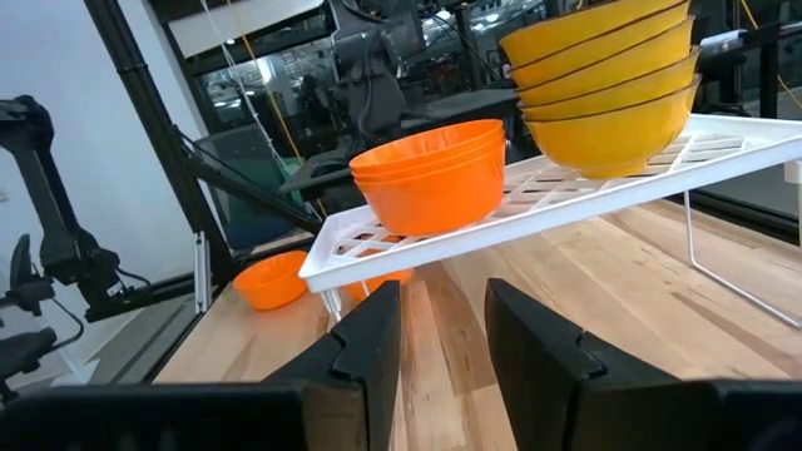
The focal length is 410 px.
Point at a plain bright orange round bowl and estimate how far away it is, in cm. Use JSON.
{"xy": [424, 204], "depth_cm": 27.2}
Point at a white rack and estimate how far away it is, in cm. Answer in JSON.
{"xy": [731, 149], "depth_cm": 28.6}
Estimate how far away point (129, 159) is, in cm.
248.0
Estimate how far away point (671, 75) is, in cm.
24.4
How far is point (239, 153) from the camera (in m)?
2.35
